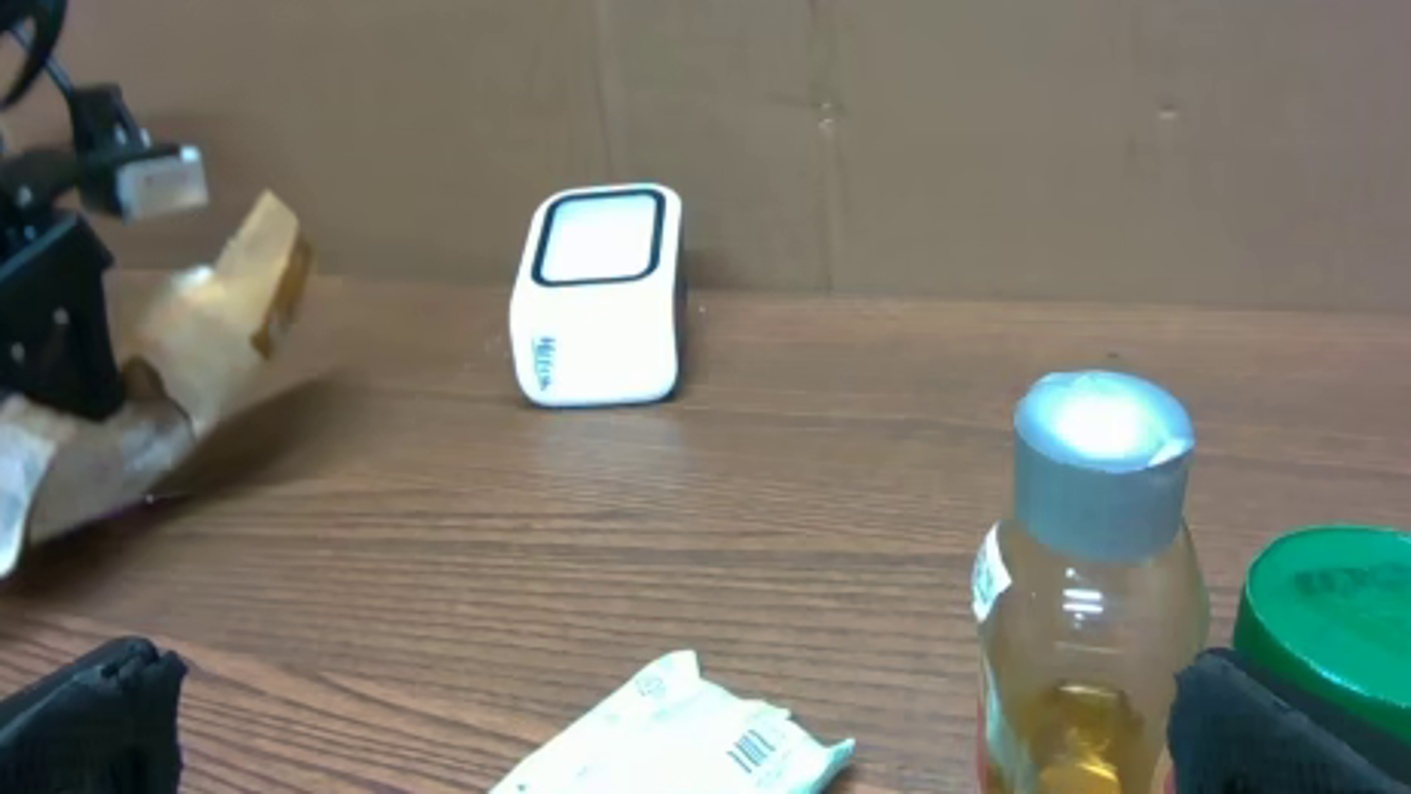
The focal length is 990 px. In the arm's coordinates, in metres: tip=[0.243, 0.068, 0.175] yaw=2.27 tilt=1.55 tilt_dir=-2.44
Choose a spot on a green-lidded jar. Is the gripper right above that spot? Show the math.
Green-lidded jar: at (1391, 624)
Where the gripper would land: below the image
Error right in the image ~ 0.152 m
Error up in the image ~ 0.109 m
Image right, in the arm's axes = (cos(yaw), sin(yaw)) = (cos(2.27), sin(2.27)) = (-0.644, 0.765)
Image up, in the arm's axes = (-sin(yaw), cos(yaw)) = (-0.765, -0.644)
Move = error right * image right + error up * image up = 0.152 * (-0.644, 0.765) + 0.109 * (-0.765, -0.644) = (-0.181, 0.046) m
Goal = tip + move = (0.243, 0.068) + (-0.181, 0.046) = (0.062, 0.114) m
Length of the move = sqrt((-0.181)**2 + 0.046**2) = 0.187 m
Lined up (within 0.02 m)? 0.187 >= 0.02, so no
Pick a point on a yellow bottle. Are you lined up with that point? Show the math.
Yellow bottle: at (1091, 609)
Where the gripper would land: below the image
Error right in the image ~ 0.066 m
Error up in the image ~ 0.070 m
Image right, in the arm's axes = (cos(yaw), sin(yaw)) = (cos(2.27), sin(2.27)) = (-0.644, 0.765)
Image up, in the arm's axes = (-sin(yaw), cos(yaw)) = (-0.765, -0.644)
Move = error right * image right + error up * image up = 0.066 * (-0.644, 0.765) + 0.070 * (-0.765, -0.644) = (-0.096, 0.005) m
Goal = tip + move = (0.243, 0.068) + (-0.096, 0.005) = (0.147, 0.073) m
Length of the move = sqrt((-0.096)**2 + 0.005**2) = 0.096 m
Lined up (within 0.02 m)? 0.096 >= 0.02, so no
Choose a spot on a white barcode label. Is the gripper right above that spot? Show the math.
White barcode label: at (752, 749)
Where the gripper would land: below the image
Error right in the image ~ -0.002 m
Error up in the image ~ 0.140 m
Image right, in the arm's axes = (cos(yaw), sin(yaw)) = (cos(2.27), sin(2.27)) = (-0.644, 0.765)
Image up, in the arm's axes = (-sin(yaw), cos(yaw)) = (-0.765, -0.644)
Move = error right * image right + error up * image up = -0.002 * (-0.644, 0.765) + 0.140 * (-0.765, -0.644) = (-0.106, -0.092) m
Goal = tip + move = (0.243, 0.068) + (-0.106, -0.092) = (0.137, -0.024) m
Length of the move = sqrt((-0.106)**2 + (-0.092)**2) = 0.140 m
Lined up (within 0.02 m)? 0.140 >= 0.02, so no
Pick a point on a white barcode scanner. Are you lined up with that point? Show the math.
White barcode scanner: at (603, 288)
Where the gripper would land: below the image
Error right in the image ~ -0.069 m
Error up in the image ~ 0.417 m
Image right, in the arm's axes = (cos(yaw), sin(yaw)) = (cos(2.27), sin(2.27)) = (-0.644, 0.765)
Image up, in the arm's axes = (-sin(yaw), cos(yaw)) = (-0.765, -0.644)
Move = error right * image right + error up * image up = -0.069 * (-0.644, 0.765) + 0.417 * (-0.765, -0.644) = (-0.275, -0.321) m
Goal = tip + move = (0.243, 0.068) + (-0.275, -0.321) = (-0.032, -0.253) m
Length of the move = sqrt((-0.275)**2 + (-0.321)**2) = 0.423 m
Lined up (within 0.02 m)? 0.423 >= 0.02, so no
